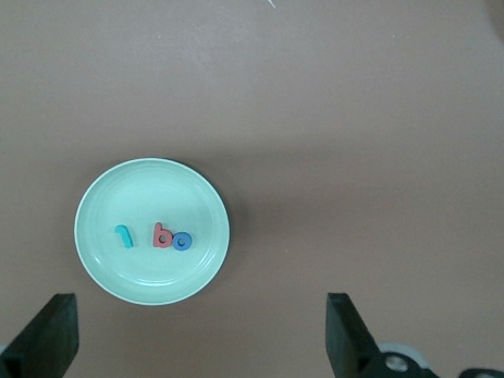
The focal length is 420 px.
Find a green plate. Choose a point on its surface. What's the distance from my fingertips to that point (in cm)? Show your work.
Where the fingertips would meet: pixel (203, 302), depth ~ 16.4 cm
Green plate: pixel (145, 192), depth ~ 55.3 cm
Ahead = object depth - fingertip depth = 55.3 - 16.4 = 38.9 cm
Right of the fingertips ~ -10.0 cm
Down from the fingertips ~ 0.2 cm
Straight-line distance = sqrt(ahead**2 + right**2 + down**2) = sqrt(38.9**2 + (-10.0)**2 + 0.2**2) = 40.2 cm
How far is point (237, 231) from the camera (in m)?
0.572
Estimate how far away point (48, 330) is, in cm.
12.6
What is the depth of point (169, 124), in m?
0.550
